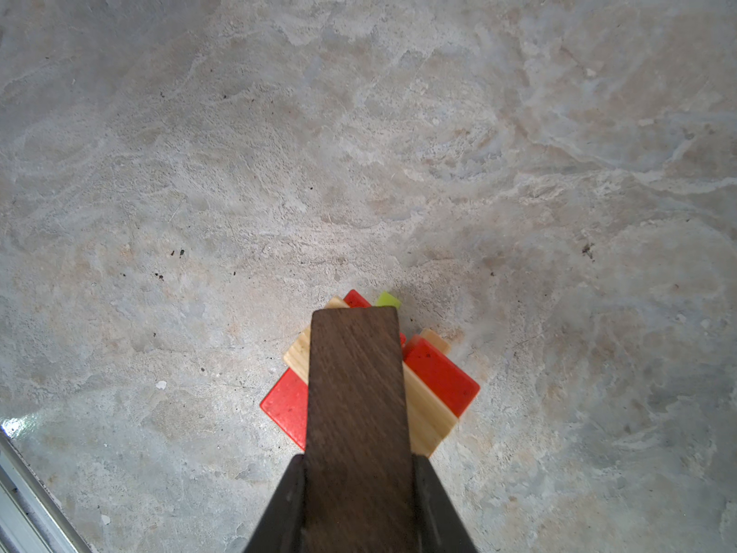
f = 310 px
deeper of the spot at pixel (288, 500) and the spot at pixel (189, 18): the spot at pixel (189, 18)
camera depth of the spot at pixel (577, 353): 9.0 in
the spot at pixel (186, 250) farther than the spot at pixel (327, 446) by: 7.0 in
